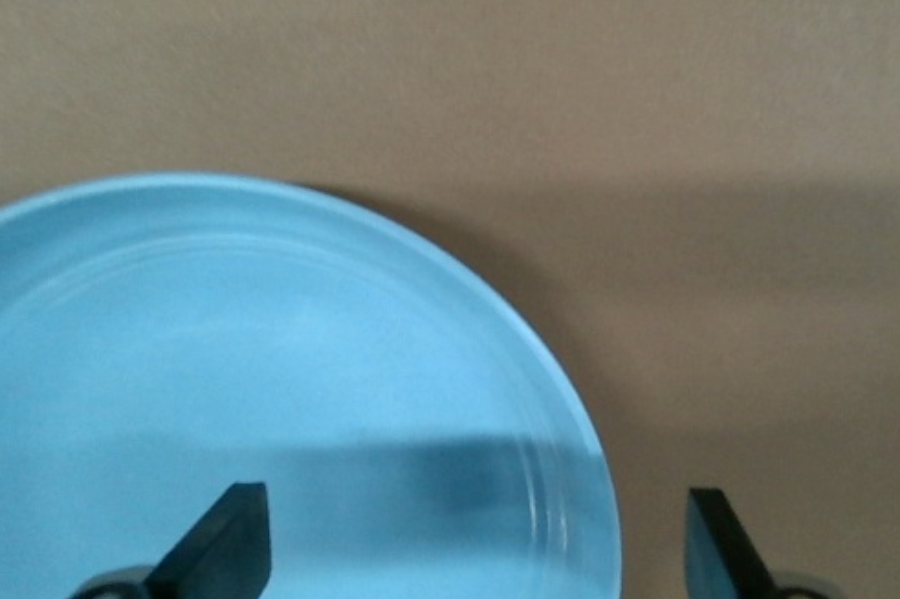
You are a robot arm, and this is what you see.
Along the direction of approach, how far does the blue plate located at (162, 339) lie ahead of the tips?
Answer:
21 millimetres
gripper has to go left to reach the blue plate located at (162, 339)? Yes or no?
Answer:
Yes
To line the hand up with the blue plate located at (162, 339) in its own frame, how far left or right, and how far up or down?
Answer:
83 millimetres left, then 34 millimetres up
